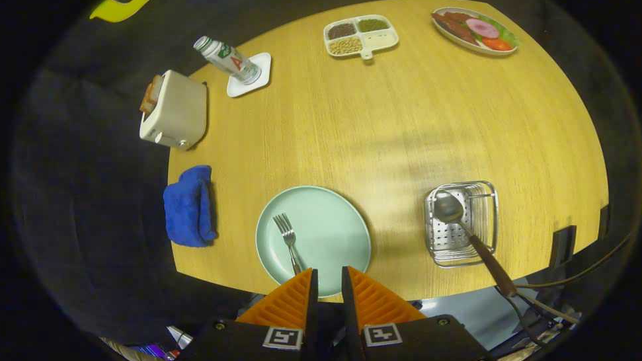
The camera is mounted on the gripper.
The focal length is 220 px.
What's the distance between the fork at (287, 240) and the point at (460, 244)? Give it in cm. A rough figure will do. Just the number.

28

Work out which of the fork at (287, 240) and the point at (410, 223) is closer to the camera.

point at (410, 223)

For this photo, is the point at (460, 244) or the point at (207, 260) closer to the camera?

point at (460, 244)

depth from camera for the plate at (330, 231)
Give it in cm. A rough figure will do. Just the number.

33

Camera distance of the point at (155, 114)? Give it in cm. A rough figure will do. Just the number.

35

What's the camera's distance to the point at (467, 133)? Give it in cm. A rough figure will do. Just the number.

28

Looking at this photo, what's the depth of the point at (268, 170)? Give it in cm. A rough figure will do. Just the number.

40

